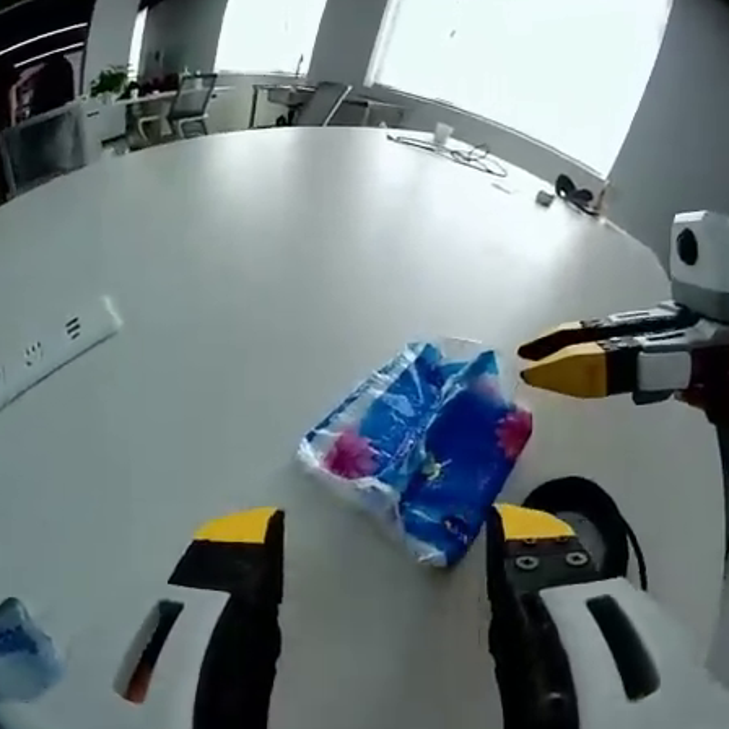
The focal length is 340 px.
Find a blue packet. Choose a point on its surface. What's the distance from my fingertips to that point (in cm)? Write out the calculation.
Where the fingertips would meet: at (379, 492), depth ≈ 12.4 cm
Blue packet: at (420, 445), depth ≈ 16.3 cm
Forward = object depth - fingertip depth = 16.3 - 12.4 = 3.9 cm
Right of the fingertips ≈ 1.9 cm
Down from the fingertips ≈ -0.9 cm
Distance = √(forward² + right² + down²) = √(3.9² + 1.9² + (-0.9)²) = 4.4 cm
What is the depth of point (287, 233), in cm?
34.8
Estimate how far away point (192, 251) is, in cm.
29.0
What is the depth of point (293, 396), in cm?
21.1
